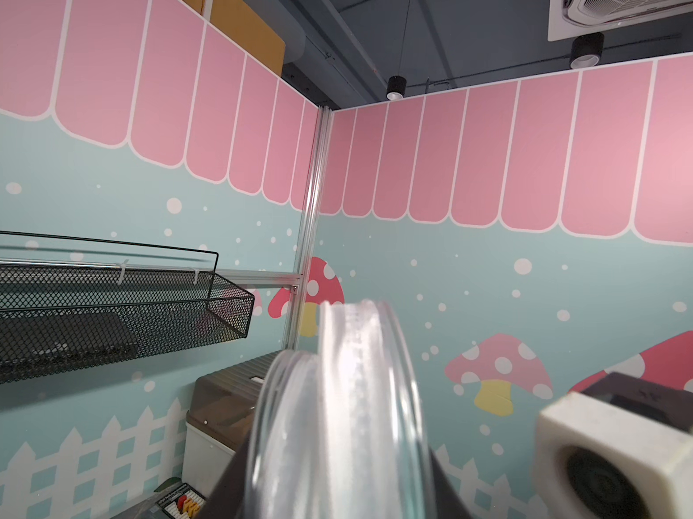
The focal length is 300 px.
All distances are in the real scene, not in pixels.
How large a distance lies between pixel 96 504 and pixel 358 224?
791mm

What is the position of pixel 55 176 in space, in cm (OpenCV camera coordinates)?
(-45.8, -12.3, 44.1)

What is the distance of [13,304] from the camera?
0.396 metres

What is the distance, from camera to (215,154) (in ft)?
2.173

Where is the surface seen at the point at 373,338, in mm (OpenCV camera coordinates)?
(8, 21, 86)

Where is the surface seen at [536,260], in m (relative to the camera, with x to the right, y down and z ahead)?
(0.384, 0.002, 0.623)

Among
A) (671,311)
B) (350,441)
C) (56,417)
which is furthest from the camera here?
(671,311)

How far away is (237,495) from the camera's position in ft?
0.222

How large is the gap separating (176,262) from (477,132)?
725 millimetres

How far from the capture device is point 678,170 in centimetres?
52.9

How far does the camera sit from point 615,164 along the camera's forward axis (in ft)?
1.871

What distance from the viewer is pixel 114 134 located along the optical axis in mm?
498

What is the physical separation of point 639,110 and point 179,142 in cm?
87.6

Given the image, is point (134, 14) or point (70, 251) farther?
point (134, 14)

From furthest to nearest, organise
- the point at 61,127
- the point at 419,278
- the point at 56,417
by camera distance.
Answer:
the point at 419,278 → the point at 56,417 → the point at 61,127

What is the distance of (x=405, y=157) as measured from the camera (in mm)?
790

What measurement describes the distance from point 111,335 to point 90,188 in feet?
0.835

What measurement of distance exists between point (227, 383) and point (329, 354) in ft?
2.115

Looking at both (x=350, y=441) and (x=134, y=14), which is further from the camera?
(x=134, y=14)

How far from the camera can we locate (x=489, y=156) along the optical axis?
682mm

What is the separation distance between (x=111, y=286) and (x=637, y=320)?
0.911 meters

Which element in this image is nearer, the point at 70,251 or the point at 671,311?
the point at 70,251

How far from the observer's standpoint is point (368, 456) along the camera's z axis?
70mm
